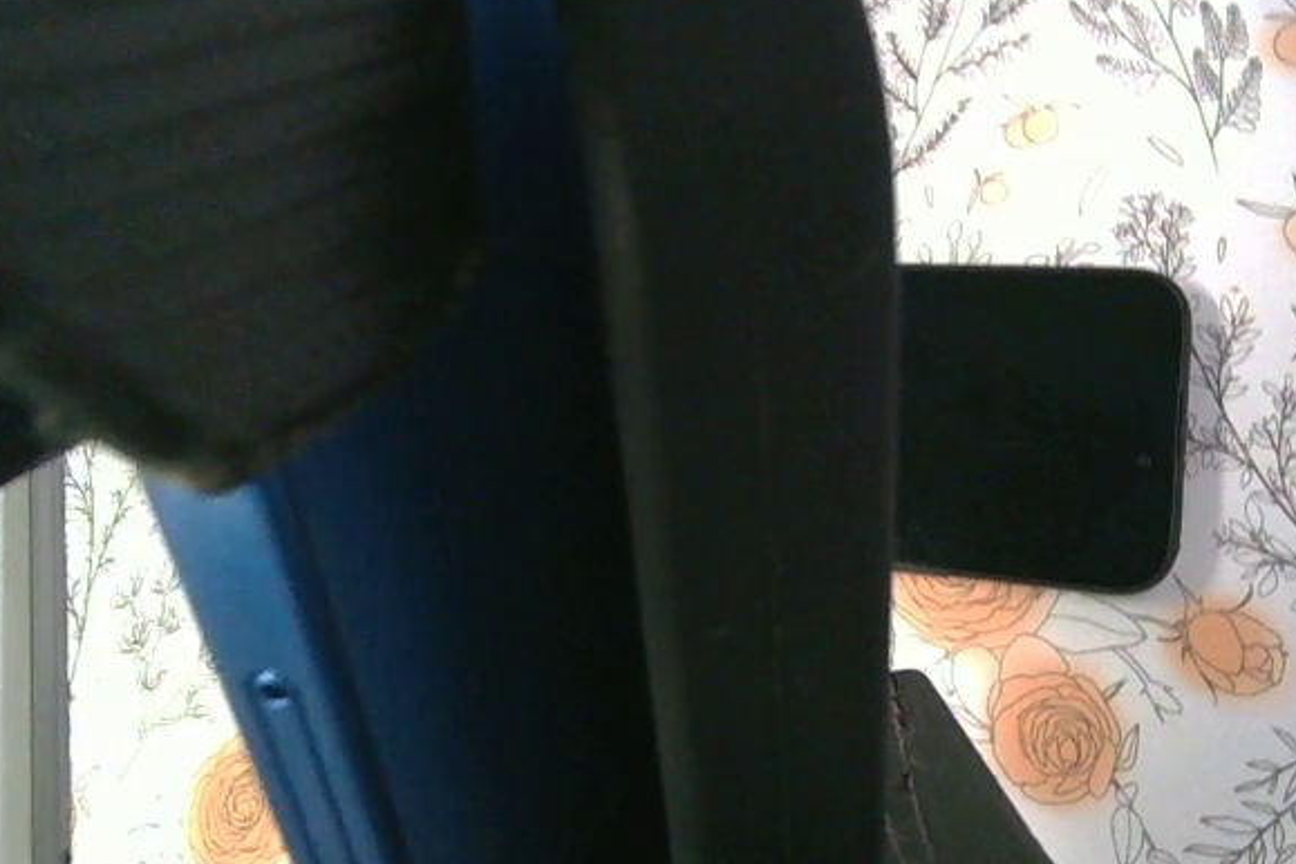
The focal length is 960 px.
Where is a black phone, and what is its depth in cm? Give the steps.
Position in the image: (1044, 348)
Opposite edges: (1035, 580), (1047, 269)
Apparent size = √((1047 - 1035)² + (580 - 269)²) = 311 px
Actual size ≈ 6.9 cm
Depth = focal length · actual size / apparent size = 960 · 6.9 / 311 = 21.3 cm
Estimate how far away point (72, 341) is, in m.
0.028
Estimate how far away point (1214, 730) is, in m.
0.191
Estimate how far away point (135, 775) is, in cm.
26.9
